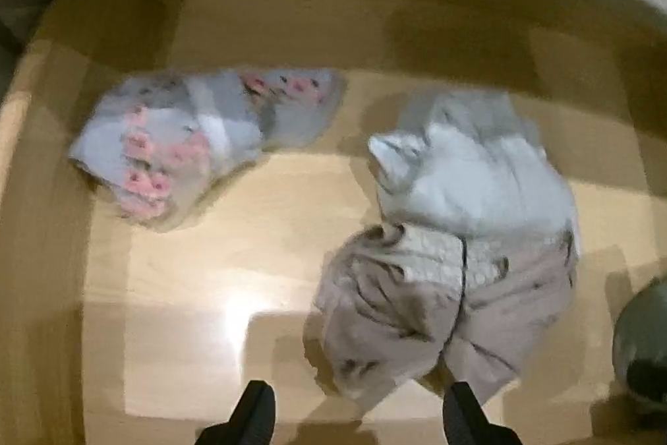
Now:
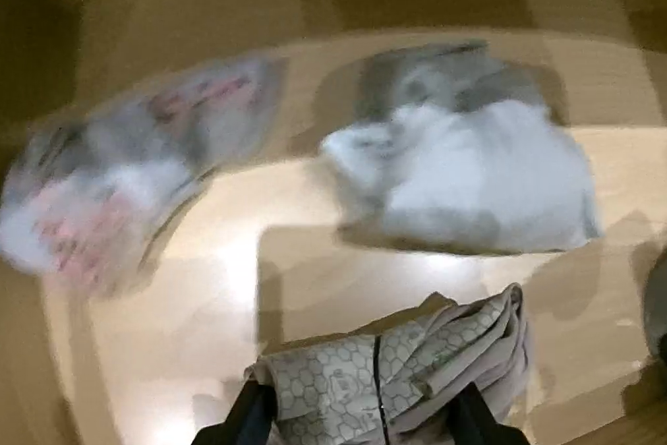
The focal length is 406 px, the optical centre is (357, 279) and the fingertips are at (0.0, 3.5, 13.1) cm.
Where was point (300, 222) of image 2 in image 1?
[336, 202]
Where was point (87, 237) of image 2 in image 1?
[162, 162]
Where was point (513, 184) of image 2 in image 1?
[512, 198]
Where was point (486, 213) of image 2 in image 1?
[488, 216]
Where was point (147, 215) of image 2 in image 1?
[218, 160]
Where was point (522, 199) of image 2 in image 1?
[518, 212]
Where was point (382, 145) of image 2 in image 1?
[413, 151]
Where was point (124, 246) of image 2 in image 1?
[190, 180]
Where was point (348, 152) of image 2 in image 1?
[385, 151]
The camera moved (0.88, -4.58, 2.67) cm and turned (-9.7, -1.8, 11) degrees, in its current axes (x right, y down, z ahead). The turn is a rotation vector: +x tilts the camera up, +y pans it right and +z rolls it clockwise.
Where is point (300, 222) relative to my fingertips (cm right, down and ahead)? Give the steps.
Match in image 1: (336, 202)
Lens distortion: small
With the camera's turn undone = (336, 202) rotated by (9.7, 1.8, -11) degrees = (326, 133)
Disparity in y = 133 − 222 = -89 px
Pixels from centre = 133 − 279 = -146 px
Depth = (focal length × move down − pixels from centre × move ahead) / disparity = (406 × (-4.58) − (-146) × 2.67) / (-89) = (-1859.48 − (-389.82)) / (-89) = -1469.66 / (-89) = 16.5 cm
Right of the camera = (x − centre x) × depth / focal length = (300 − 357) × 16.5 / 406 = -2.3 cm
Down from the camera = (y − centre y) × depth / focal length = (222 − 279) × 16.5 / 406 = -2.3 cm
Offset = (right, down, depth) − fingertips = (-2.3, -2.3, 16.5) − (0.0, 3.5, 13.1) = (-2.3, -5.8, 3.4) cm
Between the fingers? no
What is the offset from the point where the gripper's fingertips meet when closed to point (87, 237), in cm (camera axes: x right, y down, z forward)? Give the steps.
Match in image 1: (162, 162)
Lens distortion: significant, but it mostly cancels in the depth
With the camera's turn undone = (162, 162) rotated by (9.7, 1.8, -11) degrees = (141, 127)
Disparity in y = 127 − 237 = -110 px
Pixels from centre = 127 − 279 = -152 px
Depth = (focal length × move down − pixels from centre × move ahead) / disparity = (406 × (-4.58) − (-152) × 2.67) / (-110) = (-1859.48 − (-405.84)) / (-110) = -1453.64 / (-110) = 13.2 cm
Right of the camera ≈ -10.5 cm
Down from the camera ≈ -1.6 cm
Offset = (right, down, depth) − fingertips = (-10.5, -1.6, 13.2) − (0.0, 3.5, 13.1) = (-10.5, -5.1, 0.1) cm
Between the fingers? no
